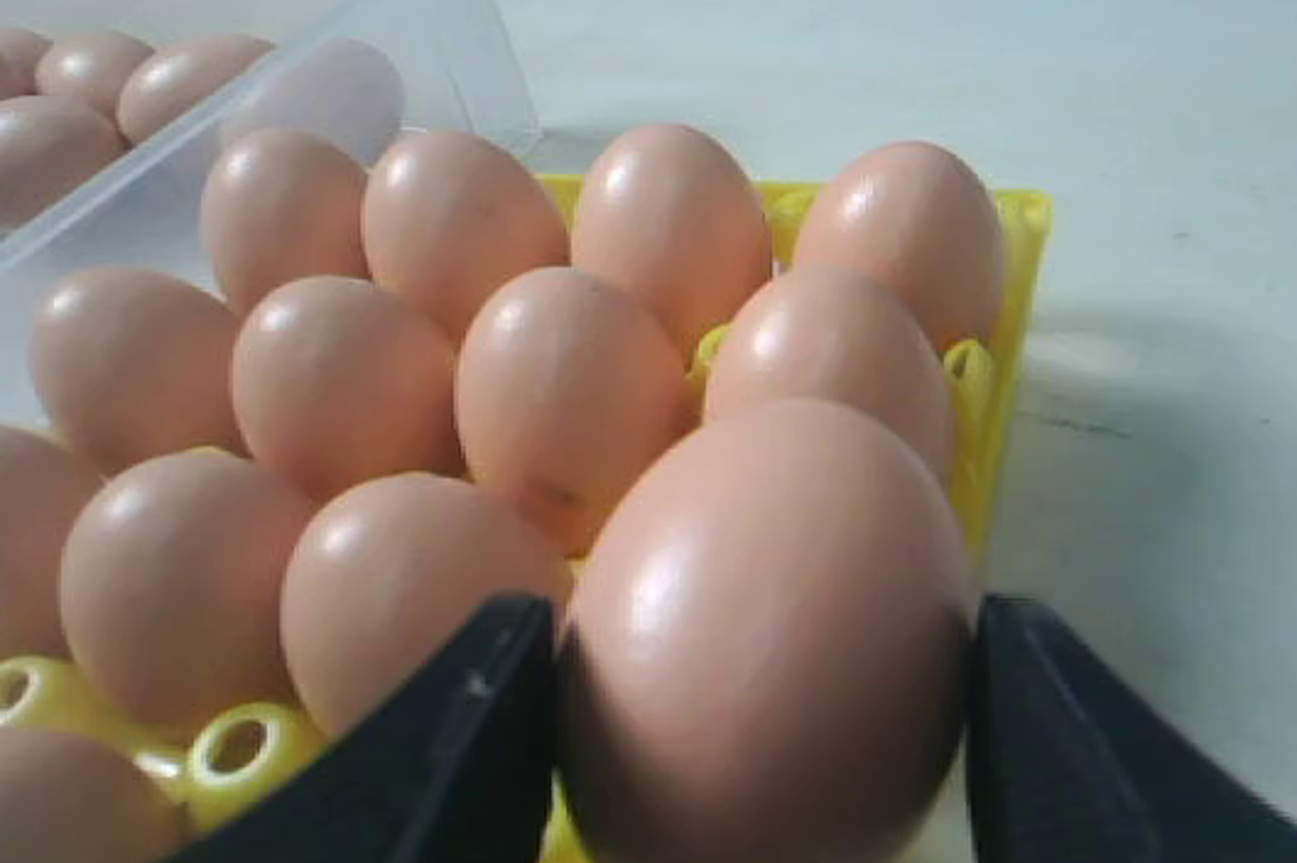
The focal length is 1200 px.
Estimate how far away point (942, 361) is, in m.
0.216
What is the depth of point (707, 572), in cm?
11.1
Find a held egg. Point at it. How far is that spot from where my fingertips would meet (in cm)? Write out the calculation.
Where the fingertips would meet: at (770, 678), depth ≈ 12.0 cm
Held egg: at (756, 560), depth ≈ 11.0 cm
Forward = object depth - fingertip depth = 11.0 - 12.0 = -1.0 cm
Right of the fingertips ≈ -0.1 cm
Down from the fingertips ≈ -1.3 cm
Total distance = sqrt(forward^2 + right^2 + down^2) = sqrt((-1.0)^2 + (-0.1)^2 + (-1.3)^2) = 1.6 cm
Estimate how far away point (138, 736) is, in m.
0.194
